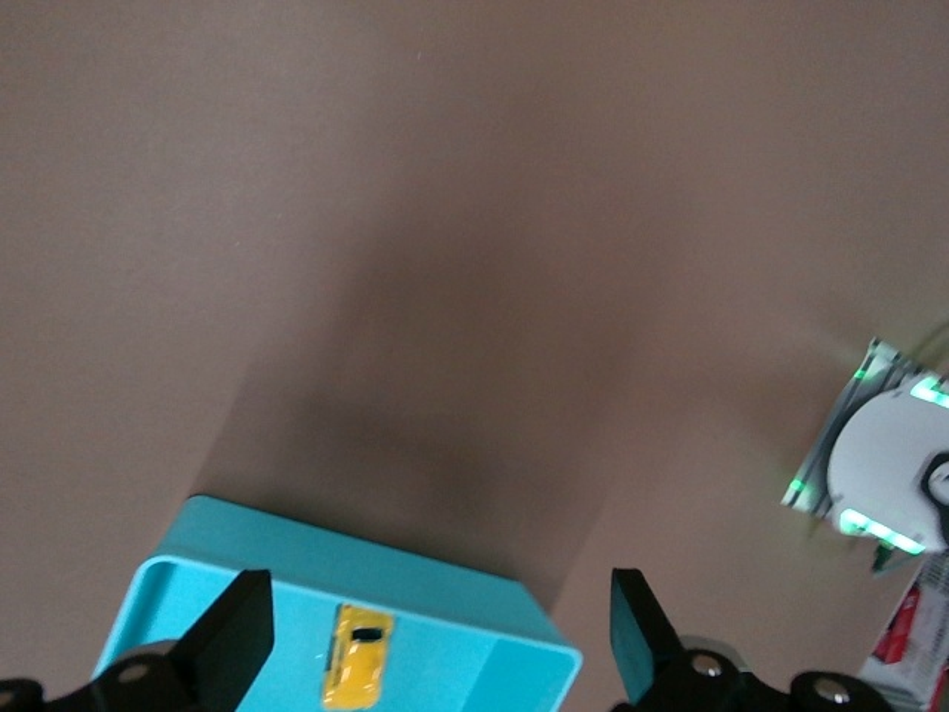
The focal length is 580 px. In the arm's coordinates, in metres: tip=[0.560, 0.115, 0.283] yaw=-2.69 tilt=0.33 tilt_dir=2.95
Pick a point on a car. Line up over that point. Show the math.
Car: pixel (361, 657)
Spot straight below the gripper: (362, 343)
Offset right in the image ≈ -0.024 m
Offset up in the image ≈ -0.247 m
Image right, in the arm's axes = (cos(yaw), sin(yaw)) = (cos(-2.69), sin(-2.69)) = (-0.900, -0.436)
Image up, in the arm's axes = (-sin(yaw), cos(yaw)) = (0.436, -0.900)
Move = offset right × image right + offset up × image up = -0.024 × (-0.900, -0.436) + (-0.247) × (0.436, -0.900) = (-0.086, 0.233) m
New position = tip + move = (0.560, 0.115) + (-0.086, 0.233) = (0.474, 0.348) m
Distance to move = √((-0.086)² + 0.233²) = 0.248 m
Lined up to begin with (within 0.02 m)? 0.248 ≥ 0.02, so no
